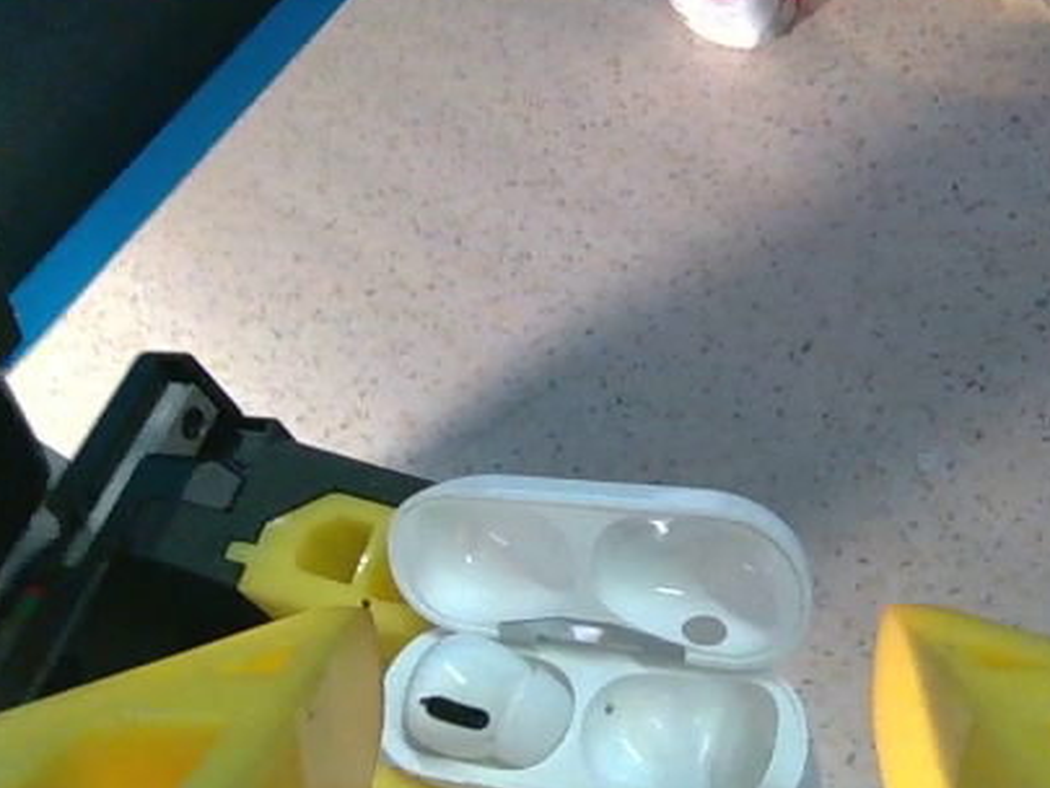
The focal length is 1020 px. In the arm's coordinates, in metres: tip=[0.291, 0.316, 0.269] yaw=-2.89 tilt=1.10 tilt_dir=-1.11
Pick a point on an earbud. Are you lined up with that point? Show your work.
Earbud: at (483, 701)
Going straight down, the gripper lands at: (749, 736)
Gap right in the image ≈ -0.032 m
Gap up in the image ≈ 0.005 m
Image right, in the arm's axes = (cos(yaw), sin(yaw)) = (cos(-2.89), sin(-2.89)) = (-0.969, -0.249)
Image up, in the arm's axes = (-sin(yaw), cos(yaw)) = (0.249, -0.969)
Move = gap right × image right + gap up × image up = -0.032 × (-0.969, -0.249) + 0.005 × (0.249, -0.969) = (0.032, 0.003) m
New position = tip + move = (0.291, 0.316) + (0.032, 0.003) = (0.323, 0.319) m
Length of the move = √(0.032² + 0.003²) = 0.032 m
Lined up (within 0.02 m)? 0.032 ≥ 0.02, so no
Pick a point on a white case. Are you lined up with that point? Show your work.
White case: at (662, 597)
Going straight down, the gripper lands at: (749, 736)
Gap right in the image ≈ -0.009 m
Gap up in the image ≈ 0.017 m
Image right, in the arm's axes = (cos(yaw), sin(yaw)) = (cos(-2.89), sin(-2.89)) = (-0.969, -0.249)
Image up, in the arm's axes = (-sin(yaw), cos(yaw)) = (0.249, -0.969)
Move = gap right × image right + gap up × image up = -0.009 × (-0.969, -0.249) + 0.017 × (0.249, -0.969) = (0.013, -0.014) m
New position = tip + move = (0.291, 0.316) + (0.013, -0.014) = (0.304, 0.302) m
Length of the move = √(0.013² + (-0.014)²) = 0.019 m
Lined up (within 0.02 m)? 0.019 < 0.02, so yes
